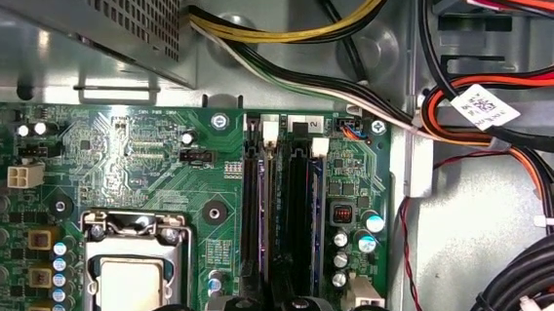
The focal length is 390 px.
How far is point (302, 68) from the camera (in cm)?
18.5
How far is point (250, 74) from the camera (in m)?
0.188
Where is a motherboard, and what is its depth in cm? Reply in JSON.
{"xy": [80, 218], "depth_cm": 18.6}
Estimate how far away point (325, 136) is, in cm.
17.8
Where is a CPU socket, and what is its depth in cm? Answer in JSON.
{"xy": [138, 269], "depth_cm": 17.8}
